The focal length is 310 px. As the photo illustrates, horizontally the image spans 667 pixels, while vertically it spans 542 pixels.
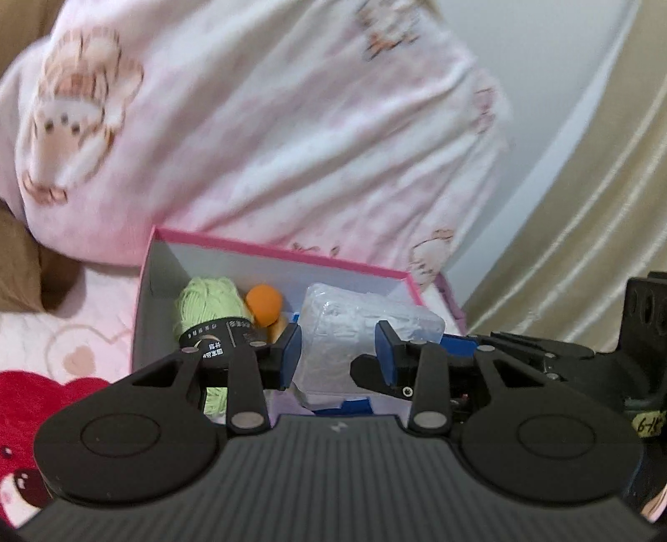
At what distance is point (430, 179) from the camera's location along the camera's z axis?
0.371 meters

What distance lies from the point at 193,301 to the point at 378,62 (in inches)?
11.10

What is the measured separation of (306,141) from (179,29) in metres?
0.157

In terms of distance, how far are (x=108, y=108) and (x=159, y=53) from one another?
0.177 ft

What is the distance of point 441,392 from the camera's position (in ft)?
0.224

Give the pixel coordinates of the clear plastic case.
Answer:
(367,329)

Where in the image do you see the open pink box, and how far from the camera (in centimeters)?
(267, 250), 27.8 centimeters

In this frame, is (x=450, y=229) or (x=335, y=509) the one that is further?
(x=450, y=229)

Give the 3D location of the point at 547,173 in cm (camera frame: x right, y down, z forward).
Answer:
(63.2, -25.5, 75.7)

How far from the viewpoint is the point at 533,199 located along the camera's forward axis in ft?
2.626

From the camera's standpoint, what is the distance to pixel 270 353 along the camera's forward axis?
0.104 m

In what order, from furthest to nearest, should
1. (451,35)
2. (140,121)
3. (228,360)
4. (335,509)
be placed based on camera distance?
(451,35)
(140,121)
(228,360)
(335,509)

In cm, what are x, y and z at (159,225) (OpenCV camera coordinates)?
(-15.6, -2.8, 24.2)

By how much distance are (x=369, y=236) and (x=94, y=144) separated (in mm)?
310

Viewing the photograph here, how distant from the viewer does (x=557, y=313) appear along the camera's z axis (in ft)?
2.018

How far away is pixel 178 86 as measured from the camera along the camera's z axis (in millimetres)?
180

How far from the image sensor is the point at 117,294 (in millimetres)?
267

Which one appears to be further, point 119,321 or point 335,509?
point 119,321

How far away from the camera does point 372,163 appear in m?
0.326
